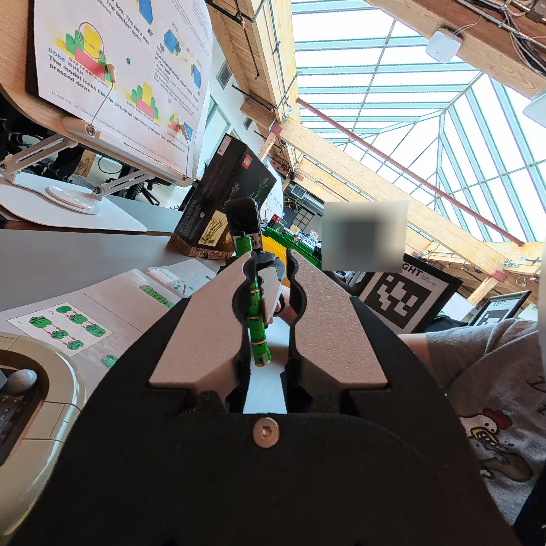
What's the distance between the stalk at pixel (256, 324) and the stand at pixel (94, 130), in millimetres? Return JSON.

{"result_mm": 295}

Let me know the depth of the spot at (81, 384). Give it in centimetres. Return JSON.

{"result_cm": 12.2}

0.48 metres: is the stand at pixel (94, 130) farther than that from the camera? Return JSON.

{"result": false}

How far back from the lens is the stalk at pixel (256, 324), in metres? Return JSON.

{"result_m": 0.232}

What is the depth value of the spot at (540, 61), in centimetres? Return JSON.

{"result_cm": 172.0}

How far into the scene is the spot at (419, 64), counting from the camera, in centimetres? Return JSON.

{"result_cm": 416.4}

